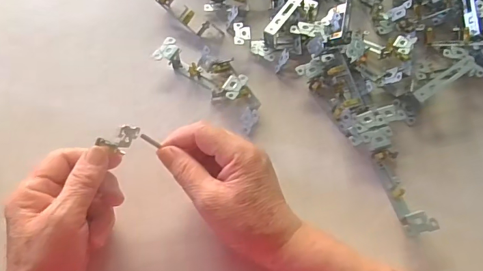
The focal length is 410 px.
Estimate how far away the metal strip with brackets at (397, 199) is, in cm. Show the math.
Endpoints: (376, 151), (424, 232)
Physical size: about 9.1 cm
Apparent size = sqrt((424 - 376)^2 + (232 - 151)^2) = 94 px
Distance from the camera = focal length * physical size / apparent size = 410 * 9.1 / 94 = 39.7 cm
